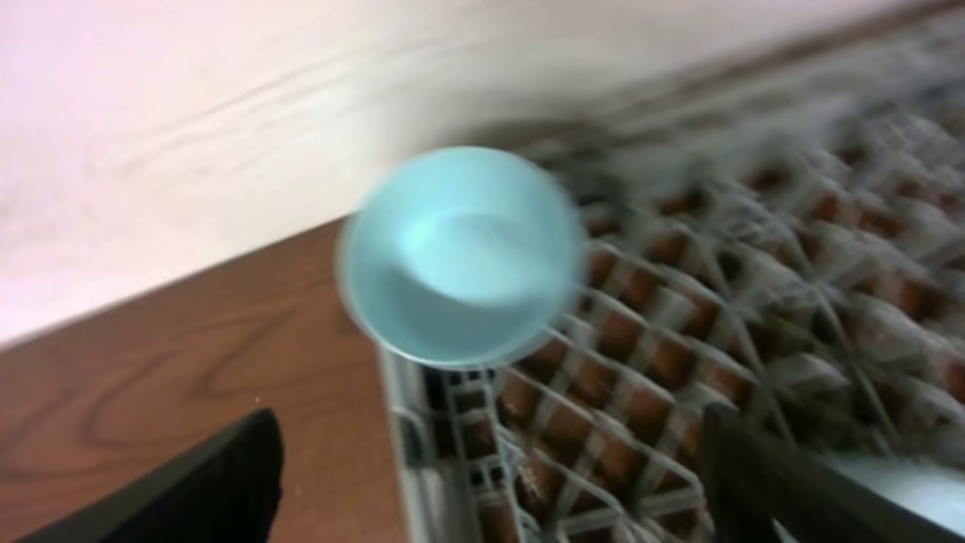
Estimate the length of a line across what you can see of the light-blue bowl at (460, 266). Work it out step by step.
Real size ≈ 12.1 cm
Edge pixels: (398, 351), (529, 164)
Size in pixels = √((529 - 398)² + (351 - 164)²) = 228 px
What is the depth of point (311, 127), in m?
0.32
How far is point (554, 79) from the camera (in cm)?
34.8
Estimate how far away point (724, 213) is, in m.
0.35
